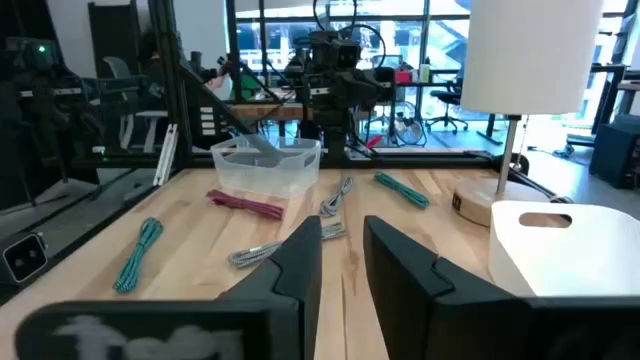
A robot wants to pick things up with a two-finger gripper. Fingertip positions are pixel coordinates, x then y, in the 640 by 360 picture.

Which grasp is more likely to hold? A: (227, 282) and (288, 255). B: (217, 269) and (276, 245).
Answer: B

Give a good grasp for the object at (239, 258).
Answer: [[222, 256], [273, 263]]

